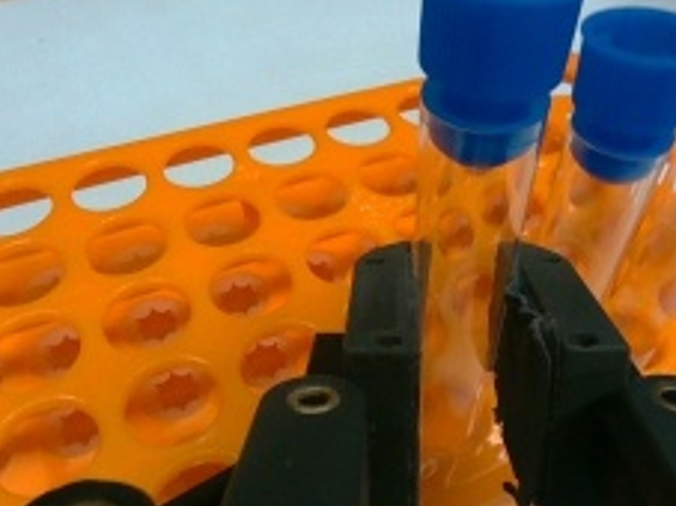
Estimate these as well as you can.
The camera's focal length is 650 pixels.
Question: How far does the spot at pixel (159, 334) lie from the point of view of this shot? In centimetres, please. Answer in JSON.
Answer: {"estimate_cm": 14.6}

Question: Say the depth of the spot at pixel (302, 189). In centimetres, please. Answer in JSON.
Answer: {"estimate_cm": 16.9}

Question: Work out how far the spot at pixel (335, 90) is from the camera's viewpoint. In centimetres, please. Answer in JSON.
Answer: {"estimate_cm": 28.5}

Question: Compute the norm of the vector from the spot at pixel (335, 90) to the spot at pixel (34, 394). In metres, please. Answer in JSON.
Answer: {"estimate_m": 0.194}

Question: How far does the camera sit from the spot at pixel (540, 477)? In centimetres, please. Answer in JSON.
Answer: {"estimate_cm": 7.9}

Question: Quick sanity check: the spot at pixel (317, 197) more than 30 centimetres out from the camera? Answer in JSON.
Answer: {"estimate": false}

